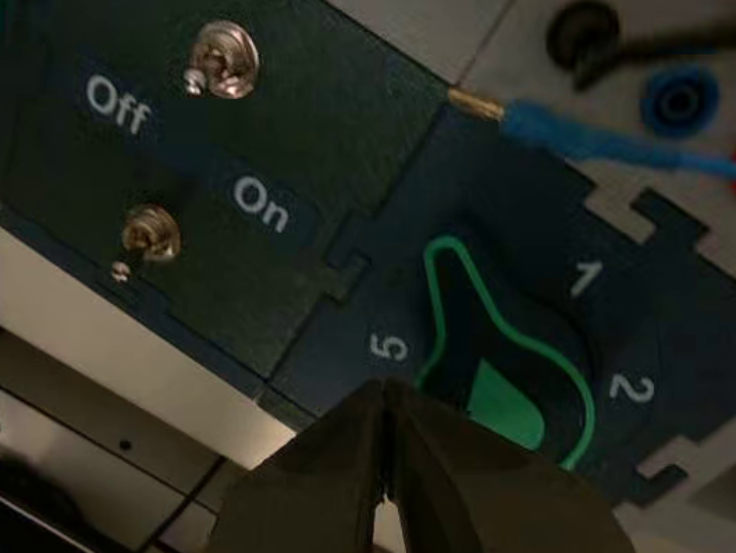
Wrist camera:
the spot at <242, 439> distance from viewpoint:
30.4 cm
the spot at <309, 56> distance from viewpoint:
13.7 cm
excess range of the spot at <270, 206> relative to the spot at <551, 0>:
3.5 cm
the spot at <519, 198> observed depth:
13.7 cm
range to the spot at <624, 252>:
13.5 cm
est. distance the spot at <551, 0> to the spot at <624, 252>:
5.6 cm
the spot at <598, 236> z-depth:
13.5 cm
